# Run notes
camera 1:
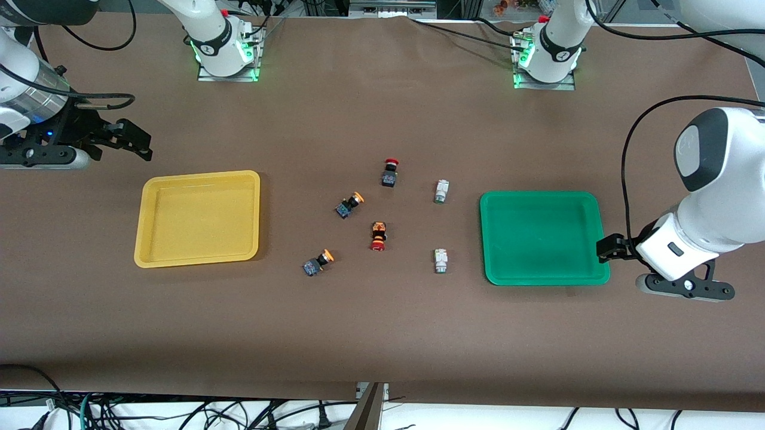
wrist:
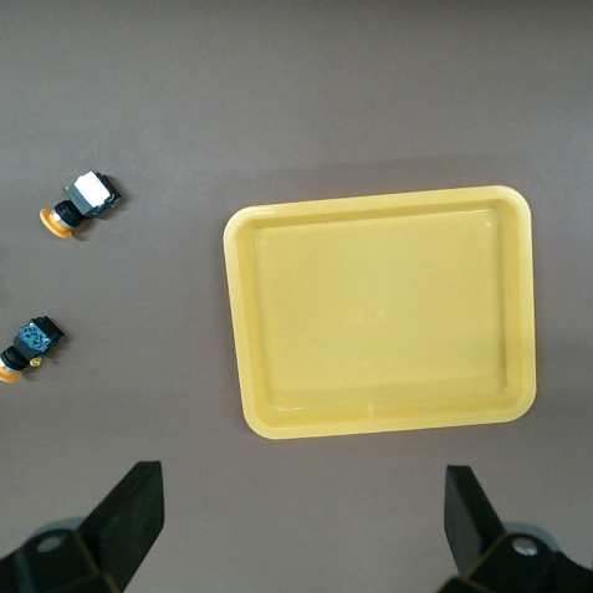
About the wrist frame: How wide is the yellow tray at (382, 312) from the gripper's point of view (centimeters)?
33.5 cm
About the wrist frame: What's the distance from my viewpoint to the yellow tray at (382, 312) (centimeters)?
55.7 cm
